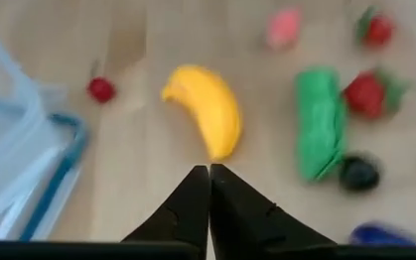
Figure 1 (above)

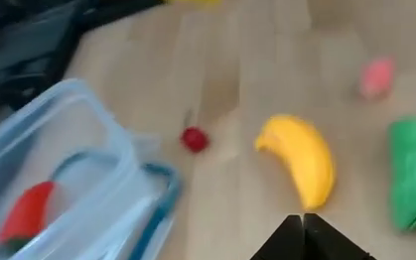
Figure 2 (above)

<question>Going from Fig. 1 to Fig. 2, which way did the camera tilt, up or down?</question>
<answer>up</answer>
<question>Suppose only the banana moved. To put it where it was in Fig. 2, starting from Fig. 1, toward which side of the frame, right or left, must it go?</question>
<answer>right</answer>
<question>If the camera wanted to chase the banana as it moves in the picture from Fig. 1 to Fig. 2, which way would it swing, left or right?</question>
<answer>right</answer>
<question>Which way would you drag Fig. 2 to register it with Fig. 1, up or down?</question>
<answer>up</answer>
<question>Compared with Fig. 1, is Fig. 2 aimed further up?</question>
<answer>yes</answer>
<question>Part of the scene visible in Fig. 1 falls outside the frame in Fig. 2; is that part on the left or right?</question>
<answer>right</answer>
